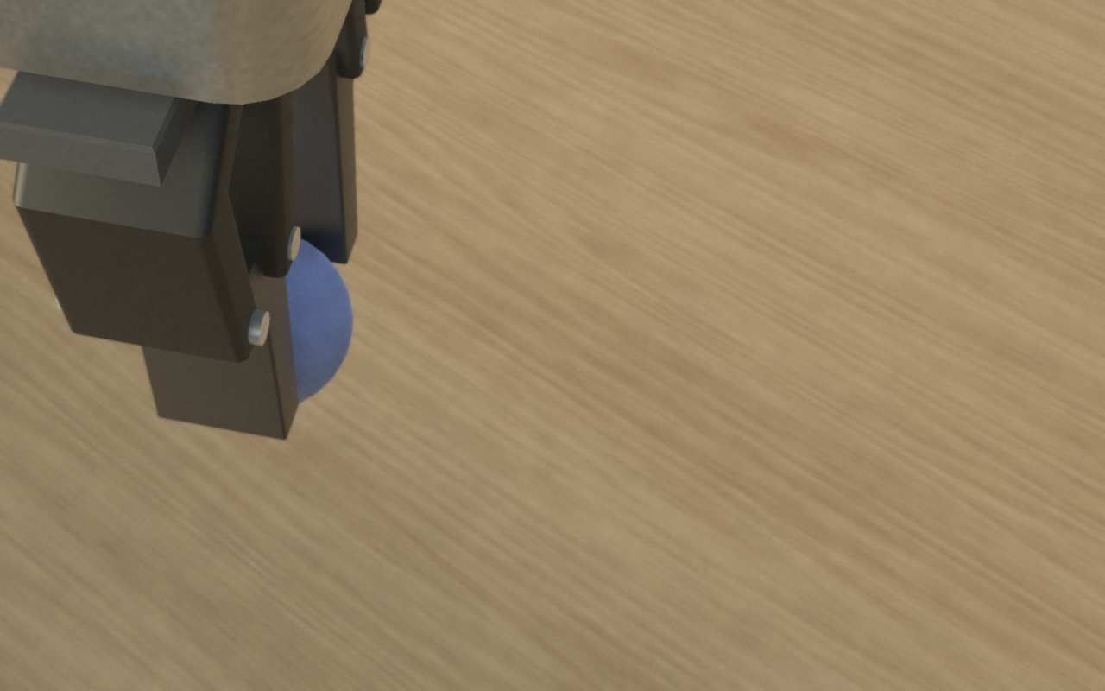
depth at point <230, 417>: 294 mm
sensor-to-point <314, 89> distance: 289 mm
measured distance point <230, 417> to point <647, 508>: 1098 mm
